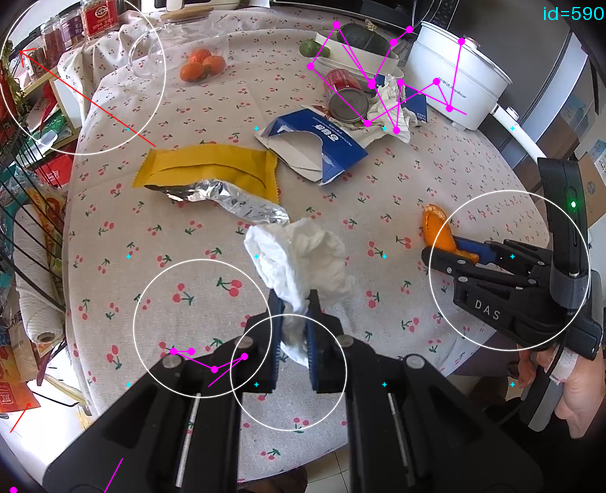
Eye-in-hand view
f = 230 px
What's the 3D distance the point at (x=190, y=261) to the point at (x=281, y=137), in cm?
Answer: 15.1cm
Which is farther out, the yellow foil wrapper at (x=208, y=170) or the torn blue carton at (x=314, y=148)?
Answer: the torn blue carton
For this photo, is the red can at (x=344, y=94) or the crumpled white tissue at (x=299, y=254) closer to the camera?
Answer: the crumpled white tissue
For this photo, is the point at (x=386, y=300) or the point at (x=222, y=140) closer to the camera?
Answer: the point at (x=386, y=300)
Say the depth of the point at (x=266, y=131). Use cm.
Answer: 22.1cm
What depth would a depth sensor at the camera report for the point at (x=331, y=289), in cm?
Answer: 12.2cm
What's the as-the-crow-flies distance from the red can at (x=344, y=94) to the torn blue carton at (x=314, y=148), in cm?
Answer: 9.5cm
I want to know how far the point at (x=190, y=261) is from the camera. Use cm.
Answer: 15.9cm
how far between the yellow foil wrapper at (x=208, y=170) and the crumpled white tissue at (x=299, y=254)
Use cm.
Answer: 10.0cm
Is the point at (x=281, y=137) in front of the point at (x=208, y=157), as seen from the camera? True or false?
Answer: false
